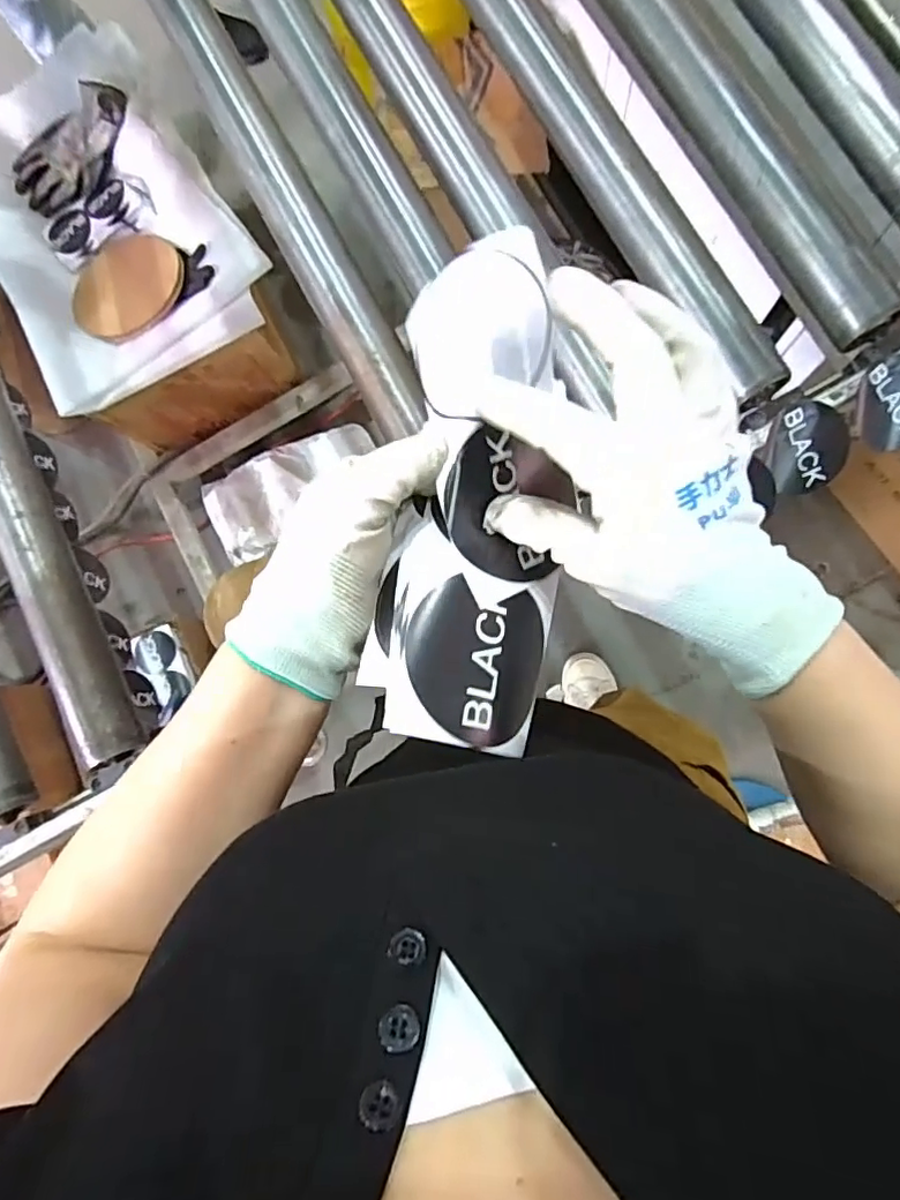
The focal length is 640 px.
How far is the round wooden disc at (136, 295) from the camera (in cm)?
104.5
